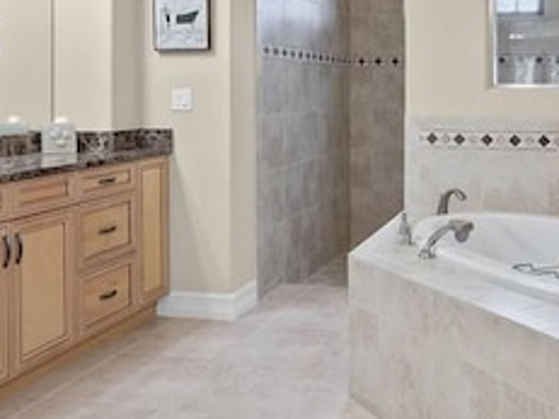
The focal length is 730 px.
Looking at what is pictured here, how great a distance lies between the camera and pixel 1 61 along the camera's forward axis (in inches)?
137

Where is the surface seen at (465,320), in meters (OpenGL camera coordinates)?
(0.53, -0.31, -2.08)

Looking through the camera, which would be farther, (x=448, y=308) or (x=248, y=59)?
(x=248, y=59)

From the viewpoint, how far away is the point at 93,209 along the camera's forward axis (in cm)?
323

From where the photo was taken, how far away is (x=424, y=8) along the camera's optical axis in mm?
3309

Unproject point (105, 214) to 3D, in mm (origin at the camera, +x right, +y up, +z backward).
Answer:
(-724, -1, -3307)

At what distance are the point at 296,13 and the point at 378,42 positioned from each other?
3.83 feet

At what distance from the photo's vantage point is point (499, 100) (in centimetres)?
325

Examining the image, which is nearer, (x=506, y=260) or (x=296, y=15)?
(x=506, y=260)

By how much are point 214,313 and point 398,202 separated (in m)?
2.05

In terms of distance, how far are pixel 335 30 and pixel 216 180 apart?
74.5 inches

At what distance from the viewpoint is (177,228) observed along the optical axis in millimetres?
3742

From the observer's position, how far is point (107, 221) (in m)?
3.33

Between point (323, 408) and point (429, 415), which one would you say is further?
point (323, 408)

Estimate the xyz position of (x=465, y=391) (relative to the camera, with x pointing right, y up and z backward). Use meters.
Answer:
(0.53, -0.51, -2.10)

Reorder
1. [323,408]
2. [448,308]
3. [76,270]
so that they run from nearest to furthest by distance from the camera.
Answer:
[448,308]
[323,408]
[76,270]

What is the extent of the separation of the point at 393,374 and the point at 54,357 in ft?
4.51

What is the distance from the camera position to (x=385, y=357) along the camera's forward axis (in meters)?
2.50

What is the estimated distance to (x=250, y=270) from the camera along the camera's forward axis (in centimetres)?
388

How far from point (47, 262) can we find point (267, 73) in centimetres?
154

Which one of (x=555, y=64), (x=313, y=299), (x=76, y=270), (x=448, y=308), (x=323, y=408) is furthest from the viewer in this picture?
(x=555, y=64)

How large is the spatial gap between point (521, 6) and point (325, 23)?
1468 mm

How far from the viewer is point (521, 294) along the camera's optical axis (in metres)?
2.07
